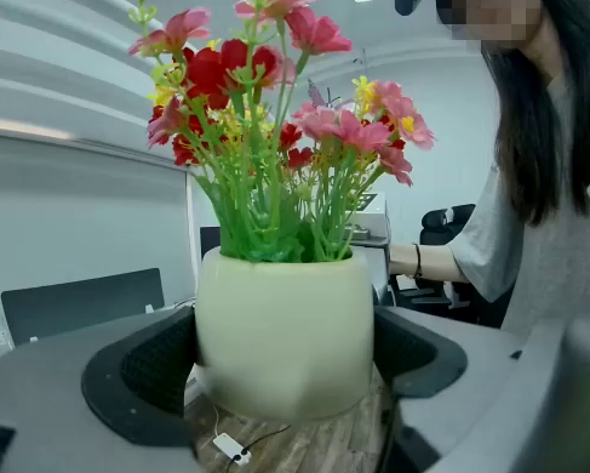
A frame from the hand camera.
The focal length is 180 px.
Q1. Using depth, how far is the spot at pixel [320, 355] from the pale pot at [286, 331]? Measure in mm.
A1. 18

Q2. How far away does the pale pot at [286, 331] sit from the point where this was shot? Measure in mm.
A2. 67

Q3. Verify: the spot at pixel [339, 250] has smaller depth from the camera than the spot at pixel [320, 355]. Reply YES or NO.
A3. NO

